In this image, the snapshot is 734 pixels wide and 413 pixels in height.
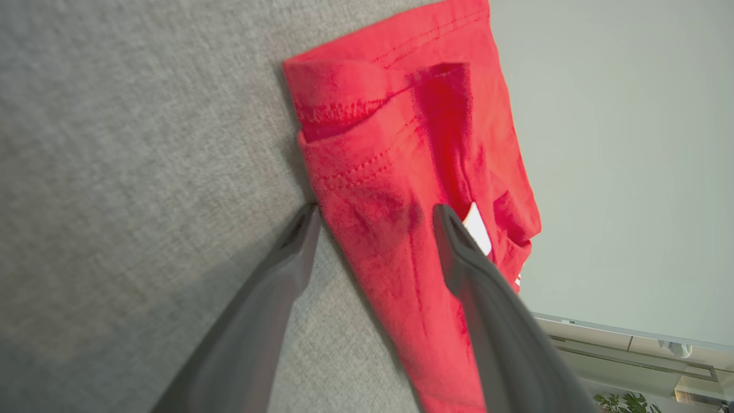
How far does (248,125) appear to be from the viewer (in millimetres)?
75

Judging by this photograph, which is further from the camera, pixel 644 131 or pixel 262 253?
pixel 644 131

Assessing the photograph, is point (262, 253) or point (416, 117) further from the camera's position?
point (416, 117)

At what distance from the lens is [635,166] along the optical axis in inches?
19.75

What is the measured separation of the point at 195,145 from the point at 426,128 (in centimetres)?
9.3

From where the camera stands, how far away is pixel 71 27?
1.86 inches

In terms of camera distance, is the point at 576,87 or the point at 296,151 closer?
the point at 296,151

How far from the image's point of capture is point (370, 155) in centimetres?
9.1

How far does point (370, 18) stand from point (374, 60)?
0.057ft

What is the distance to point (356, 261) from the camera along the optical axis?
103mm

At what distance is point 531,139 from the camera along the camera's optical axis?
0.569 meters

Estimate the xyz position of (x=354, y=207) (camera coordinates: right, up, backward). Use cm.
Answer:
(-0.5, -0.4, -9.6)

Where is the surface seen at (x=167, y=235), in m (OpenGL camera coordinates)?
(-0.046, -0.009, -0.063)

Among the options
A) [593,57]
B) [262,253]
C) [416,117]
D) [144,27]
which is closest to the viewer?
[144,27]

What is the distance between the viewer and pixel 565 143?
1.779ft

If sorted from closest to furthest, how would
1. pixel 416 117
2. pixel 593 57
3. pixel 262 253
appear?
pixel 262 253 < pixel 416 117 < pixel 593 57

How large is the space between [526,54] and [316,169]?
1.868ft

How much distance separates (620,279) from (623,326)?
0.477 feet

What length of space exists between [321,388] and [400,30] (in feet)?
0.470

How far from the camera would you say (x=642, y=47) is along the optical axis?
418 mm

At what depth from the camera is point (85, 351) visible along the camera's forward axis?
0.176 feet

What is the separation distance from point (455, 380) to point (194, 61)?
172mm

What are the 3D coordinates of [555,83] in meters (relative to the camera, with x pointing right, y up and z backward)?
(0.338, 0.205, -0.502)
